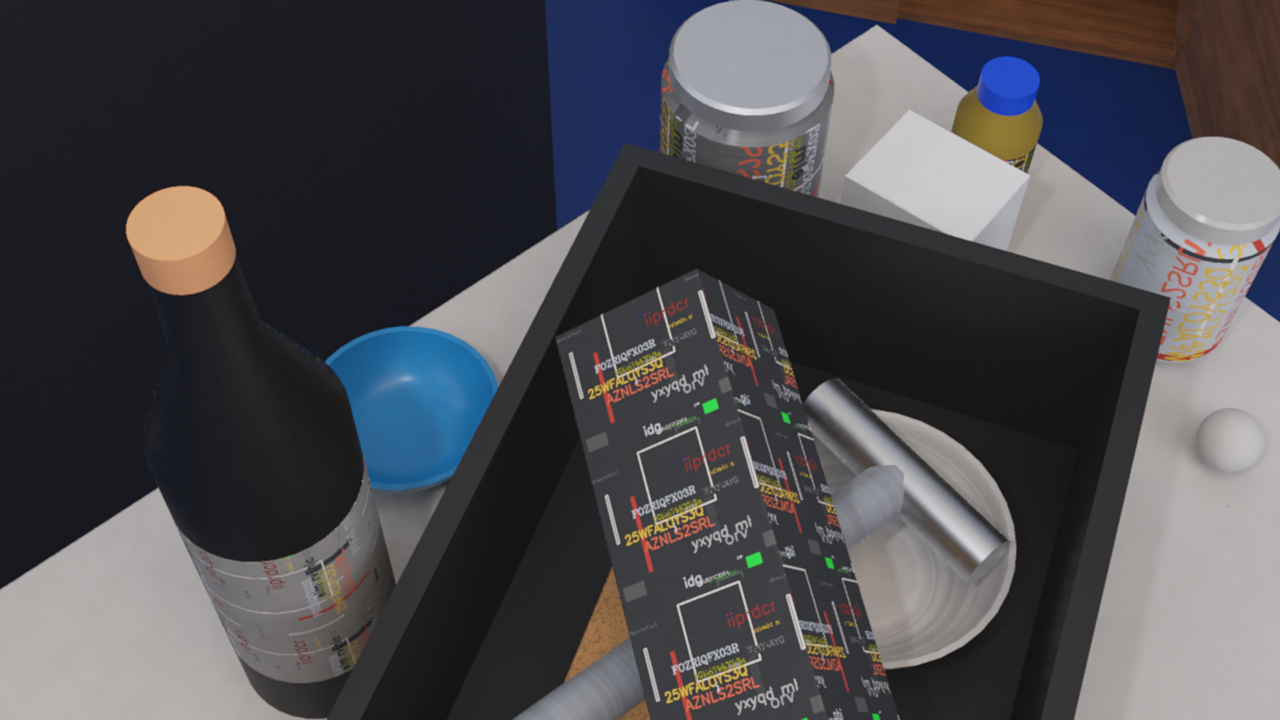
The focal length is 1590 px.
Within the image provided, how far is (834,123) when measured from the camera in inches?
36.61

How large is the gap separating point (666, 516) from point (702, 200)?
0.676 ft

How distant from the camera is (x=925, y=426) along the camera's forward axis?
0.757 metres

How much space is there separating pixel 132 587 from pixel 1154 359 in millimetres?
480

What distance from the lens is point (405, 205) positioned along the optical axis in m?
1.376

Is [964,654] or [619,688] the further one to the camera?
[964,654]

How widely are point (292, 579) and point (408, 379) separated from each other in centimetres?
22.0

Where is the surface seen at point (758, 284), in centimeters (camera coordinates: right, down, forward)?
(5.9, -3.7, 78.7)

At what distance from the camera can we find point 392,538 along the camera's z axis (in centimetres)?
76.9

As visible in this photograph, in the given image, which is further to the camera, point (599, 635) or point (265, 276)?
point (265, 276)

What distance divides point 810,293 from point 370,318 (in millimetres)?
748

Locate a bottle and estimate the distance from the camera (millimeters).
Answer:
(258, 465), 555 millimeters

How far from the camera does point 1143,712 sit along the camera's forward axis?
72.1 centimetres

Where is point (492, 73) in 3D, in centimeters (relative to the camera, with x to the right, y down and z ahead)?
(-12.4, -24.2, 134.0)

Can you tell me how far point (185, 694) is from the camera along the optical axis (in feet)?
2.369

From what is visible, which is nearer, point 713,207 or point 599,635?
point 599,635

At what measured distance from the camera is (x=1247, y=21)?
1.703 m

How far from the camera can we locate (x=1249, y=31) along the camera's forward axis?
1697mm
